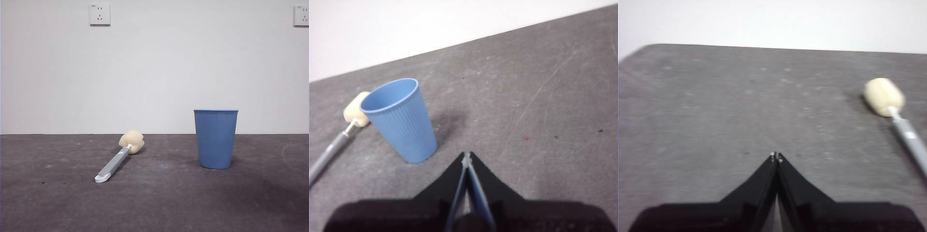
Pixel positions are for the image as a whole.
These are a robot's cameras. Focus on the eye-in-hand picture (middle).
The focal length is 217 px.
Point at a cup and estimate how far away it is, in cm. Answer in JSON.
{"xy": [400, 119], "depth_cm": 27.1}
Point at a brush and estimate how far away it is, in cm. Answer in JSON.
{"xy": [343, 133], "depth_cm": 42.2}
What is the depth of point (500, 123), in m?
0.341
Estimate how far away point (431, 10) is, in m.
0.703
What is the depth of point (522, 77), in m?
0.438
